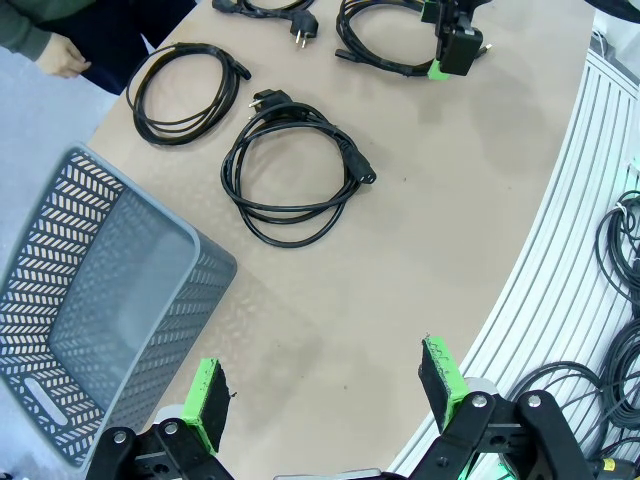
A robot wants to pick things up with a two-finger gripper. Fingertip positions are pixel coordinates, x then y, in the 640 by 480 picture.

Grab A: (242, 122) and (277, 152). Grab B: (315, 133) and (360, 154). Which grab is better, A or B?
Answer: A

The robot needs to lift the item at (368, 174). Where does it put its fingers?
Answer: [[311, 149], [347, 128]]

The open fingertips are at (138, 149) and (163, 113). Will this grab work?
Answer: Yes

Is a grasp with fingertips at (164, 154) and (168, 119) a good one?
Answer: Yes

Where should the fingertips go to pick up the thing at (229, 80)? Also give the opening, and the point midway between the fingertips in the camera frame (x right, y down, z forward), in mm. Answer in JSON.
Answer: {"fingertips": [[164, 158], [184, 113]], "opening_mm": 67, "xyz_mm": [-183, -148, 439]}

